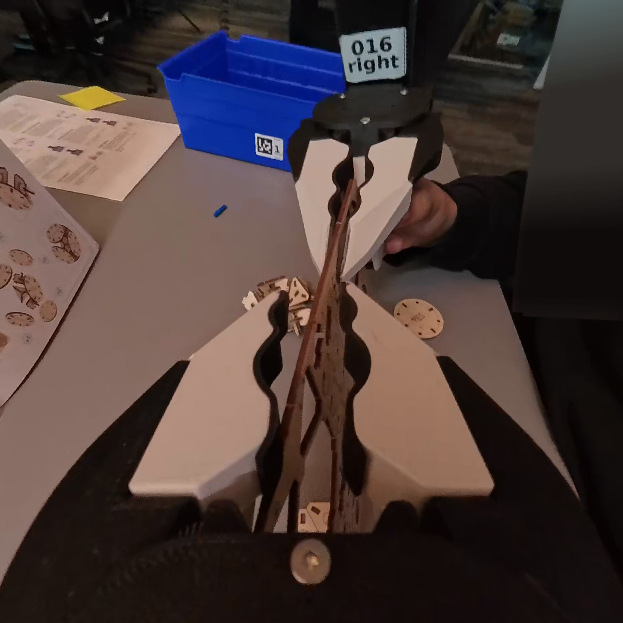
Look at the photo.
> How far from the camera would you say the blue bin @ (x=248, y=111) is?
46.5 cm.
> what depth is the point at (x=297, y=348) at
32.3 cm.
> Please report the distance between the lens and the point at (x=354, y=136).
21.4 cm.
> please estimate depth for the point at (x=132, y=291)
34.7 cm.
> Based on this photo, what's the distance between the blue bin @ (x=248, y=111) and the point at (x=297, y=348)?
33.5 cm.
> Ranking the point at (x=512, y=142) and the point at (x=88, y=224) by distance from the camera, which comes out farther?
The point at (x=512, y=142).
